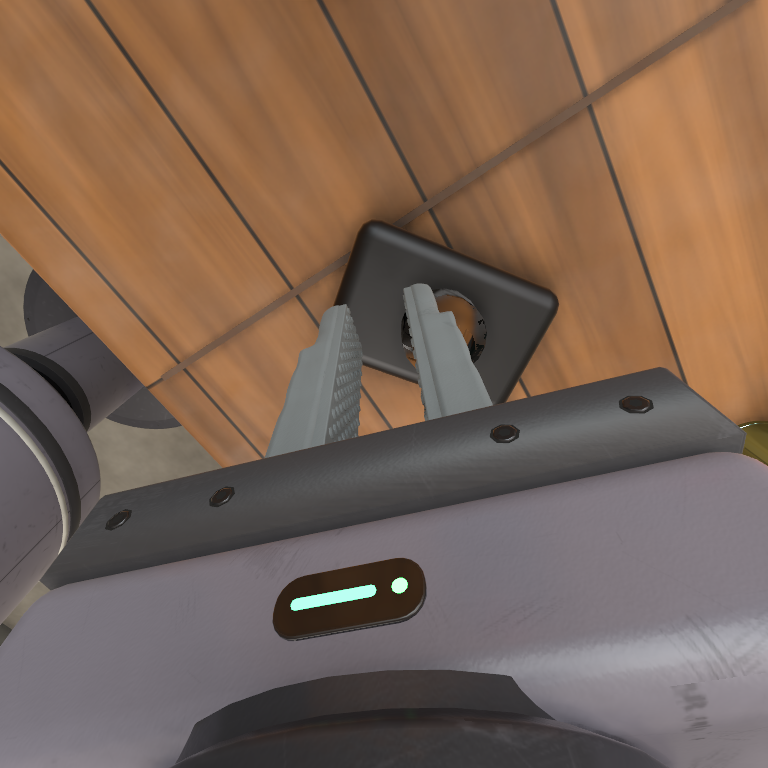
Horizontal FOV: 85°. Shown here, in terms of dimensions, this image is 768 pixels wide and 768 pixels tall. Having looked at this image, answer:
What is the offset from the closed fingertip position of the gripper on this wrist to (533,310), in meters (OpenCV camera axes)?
(0.083, -0.012, 0.045)

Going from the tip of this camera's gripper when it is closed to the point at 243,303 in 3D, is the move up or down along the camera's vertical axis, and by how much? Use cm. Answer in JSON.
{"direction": "up", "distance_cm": 2.0}

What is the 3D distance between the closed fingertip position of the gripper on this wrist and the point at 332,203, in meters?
0.086

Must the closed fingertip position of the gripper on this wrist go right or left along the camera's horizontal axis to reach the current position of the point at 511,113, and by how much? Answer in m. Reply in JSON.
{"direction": "right", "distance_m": 0.064}

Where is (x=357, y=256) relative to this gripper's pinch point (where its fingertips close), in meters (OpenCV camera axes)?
(-0.013, -0.039, 0.035)

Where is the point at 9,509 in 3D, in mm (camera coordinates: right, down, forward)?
(-335, 112, 375)

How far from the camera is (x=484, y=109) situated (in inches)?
8.18

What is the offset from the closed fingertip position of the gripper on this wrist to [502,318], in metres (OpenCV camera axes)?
(0.066, -0.008, 0.047)

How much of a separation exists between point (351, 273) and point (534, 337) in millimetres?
108

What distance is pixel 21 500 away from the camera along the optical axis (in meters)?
0.387

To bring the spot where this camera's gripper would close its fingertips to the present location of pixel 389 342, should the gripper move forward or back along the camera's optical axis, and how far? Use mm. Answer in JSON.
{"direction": "forward", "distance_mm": 53}

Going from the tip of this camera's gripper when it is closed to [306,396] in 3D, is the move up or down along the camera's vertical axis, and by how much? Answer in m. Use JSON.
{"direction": "down", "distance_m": 0.031}

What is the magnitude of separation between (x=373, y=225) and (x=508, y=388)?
0.121m

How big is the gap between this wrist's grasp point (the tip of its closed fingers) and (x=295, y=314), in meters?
0.088

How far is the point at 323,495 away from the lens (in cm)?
6.8

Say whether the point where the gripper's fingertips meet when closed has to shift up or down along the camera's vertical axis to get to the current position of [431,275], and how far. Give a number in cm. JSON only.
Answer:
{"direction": "up", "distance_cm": 3.0}

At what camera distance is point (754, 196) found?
22.4 centimetres

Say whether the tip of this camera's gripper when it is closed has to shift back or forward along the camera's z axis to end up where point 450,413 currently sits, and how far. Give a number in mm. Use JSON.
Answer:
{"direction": "back", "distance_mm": 90}

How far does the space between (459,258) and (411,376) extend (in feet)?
0.233

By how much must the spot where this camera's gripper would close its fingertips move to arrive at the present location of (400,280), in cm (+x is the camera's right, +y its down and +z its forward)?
(1.0, -2.7, 3.8)
